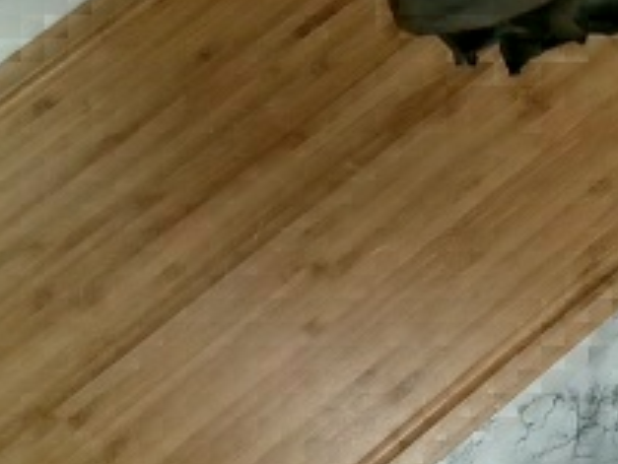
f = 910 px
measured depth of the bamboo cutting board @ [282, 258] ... 46 cm
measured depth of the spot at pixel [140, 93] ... 47 cm
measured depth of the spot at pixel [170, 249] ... 46 cm
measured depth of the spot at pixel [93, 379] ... 45 cm
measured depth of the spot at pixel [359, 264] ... 46 cm
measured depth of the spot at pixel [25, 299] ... 46 cm
